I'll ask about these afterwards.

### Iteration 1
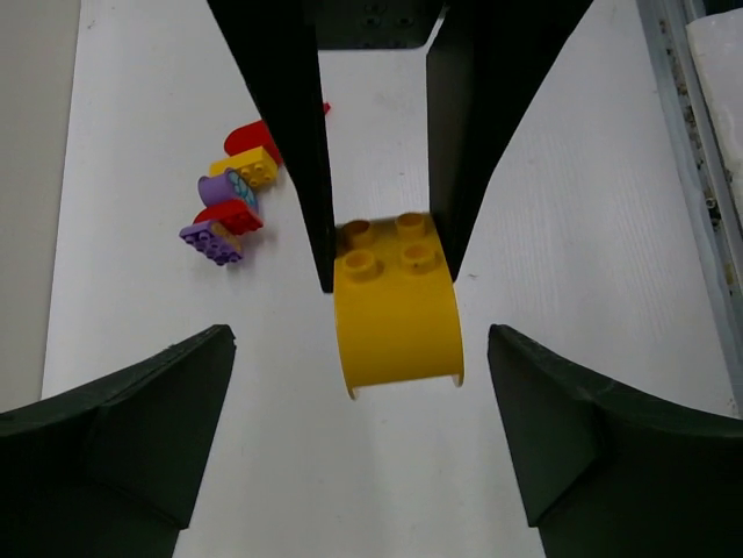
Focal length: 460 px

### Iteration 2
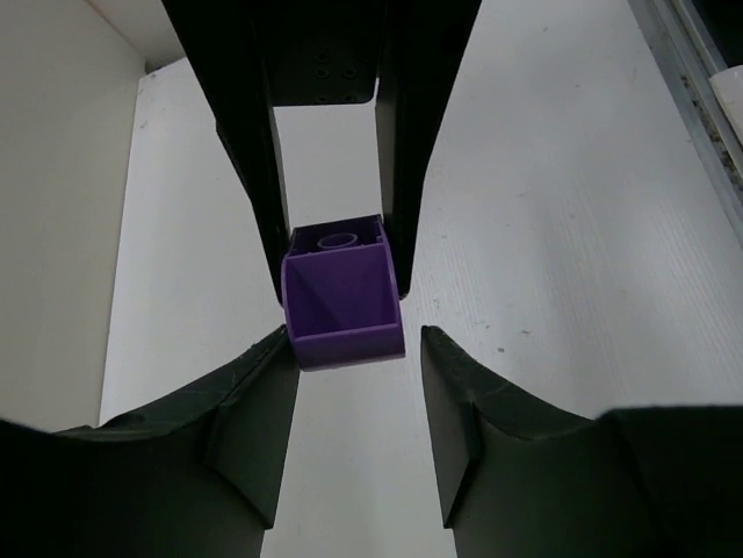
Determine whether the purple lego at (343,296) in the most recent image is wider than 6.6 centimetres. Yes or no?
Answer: No
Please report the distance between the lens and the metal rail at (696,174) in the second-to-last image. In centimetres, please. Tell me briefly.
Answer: Close to 37.7 centimetres.
